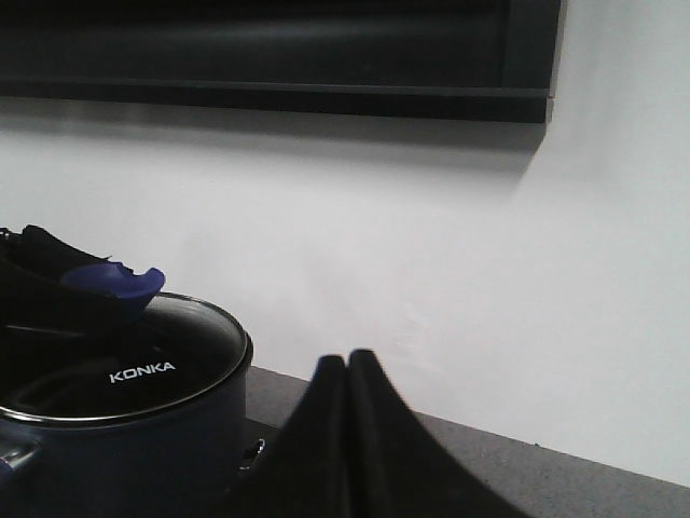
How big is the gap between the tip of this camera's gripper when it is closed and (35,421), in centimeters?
23.7

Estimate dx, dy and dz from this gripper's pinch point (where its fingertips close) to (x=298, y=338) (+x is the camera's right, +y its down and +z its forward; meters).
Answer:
(-0.060, 0.073, 0.493)

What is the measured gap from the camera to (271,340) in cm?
62.8

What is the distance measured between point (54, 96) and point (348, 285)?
39.9cm

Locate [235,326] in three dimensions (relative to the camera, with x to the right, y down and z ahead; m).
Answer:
(-0.082, 0.057, 0.382)

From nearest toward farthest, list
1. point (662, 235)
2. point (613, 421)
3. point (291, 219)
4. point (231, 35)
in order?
point (662, 235)
point (613, 421)
point (231, 35)
point (291, 219)

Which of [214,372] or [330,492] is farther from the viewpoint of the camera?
[214,372]

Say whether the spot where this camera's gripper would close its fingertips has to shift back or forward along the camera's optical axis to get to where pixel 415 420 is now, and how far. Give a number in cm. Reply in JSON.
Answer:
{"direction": "back", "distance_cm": 3.3}

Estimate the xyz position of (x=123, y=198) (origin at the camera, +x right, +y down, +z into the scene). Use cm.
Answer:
(-28.9, -6.4, 67.9)

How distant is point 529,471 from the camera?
47.5 cm

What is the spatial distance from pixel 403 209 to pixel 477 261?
86 mm

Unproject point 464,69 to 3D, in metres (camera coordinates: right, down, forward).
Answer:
(0.092, -0.142, 0.424)

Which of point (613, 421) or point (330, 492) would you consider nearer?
point (330, 492)

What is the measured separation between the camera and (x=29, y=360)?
0.317 metres

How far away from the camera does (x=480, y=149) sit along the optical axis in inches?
18.74

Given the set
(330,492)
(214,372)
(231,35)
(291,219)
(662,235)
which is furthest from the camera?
(291,219)

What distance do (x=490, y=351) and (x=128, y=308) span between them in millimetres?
334

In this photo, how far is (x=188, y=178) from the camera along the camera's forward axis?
628mm

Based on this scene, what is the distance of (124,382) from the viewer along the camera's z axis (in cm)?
30.3

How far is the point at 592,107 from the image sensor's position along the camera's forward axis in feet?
1.409

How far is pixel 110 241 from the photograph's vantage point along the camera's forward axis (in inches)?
27.85

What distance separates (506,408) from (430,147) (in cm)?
26.3

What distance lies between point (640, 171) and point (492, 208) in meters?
0.120

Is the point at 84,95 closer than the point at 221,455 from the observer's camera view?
No

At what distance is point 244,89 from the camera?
1.606 feet

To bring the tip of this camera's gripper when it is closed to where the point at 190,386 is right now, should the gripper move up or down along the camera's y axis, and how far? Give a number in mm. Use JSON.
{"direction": "down", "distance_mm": 49}

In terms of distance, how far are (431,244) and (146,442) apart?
1.030ft
